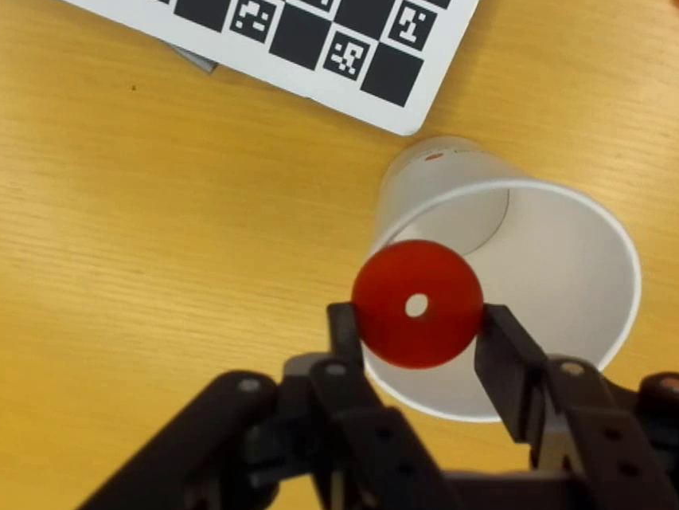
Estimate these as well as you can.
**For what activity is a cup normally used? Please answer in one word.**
Drinking

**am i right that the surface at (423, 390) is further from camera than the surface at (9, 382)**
No

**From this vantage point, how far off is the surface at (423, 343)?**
Its depth is about 0.165 metres.

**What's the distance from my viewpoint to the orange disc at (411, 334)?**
Somewhere near 0.165 metres.

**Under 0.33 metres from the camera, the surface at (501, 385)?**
Yes

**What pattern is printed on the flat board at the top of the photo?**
Black-and-white checkerboard with coded markers

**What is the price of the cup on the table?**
The photo cannot show that.

